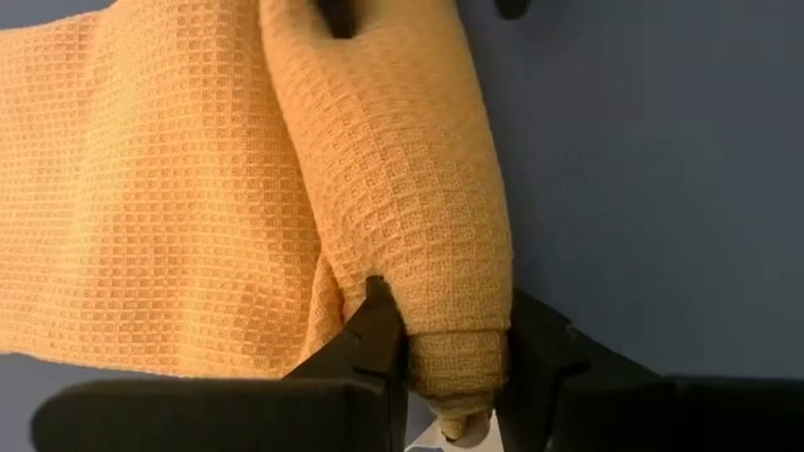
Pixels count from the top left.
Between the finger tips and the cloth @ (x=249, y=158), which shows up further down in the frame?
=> The finger tips are further down in the frame.
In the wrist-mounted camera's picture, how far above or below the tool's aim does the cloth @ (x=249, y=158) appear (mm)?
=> From the hand camera's perspective, the cloth @ (x=249, y=158) is offset from the gripper centerline by 35 mm up.
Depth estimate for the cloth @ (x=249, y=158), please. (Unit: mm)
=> Seen from the camera, the cloth @ (x=249, y=158) lies at a depth of 116 mm.
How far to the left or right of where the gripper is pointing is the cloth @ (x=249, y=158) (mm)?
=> With respect to the gripper tips, the lateral displacement of the cloth @ (x=249, y=158) is 55 mm left.
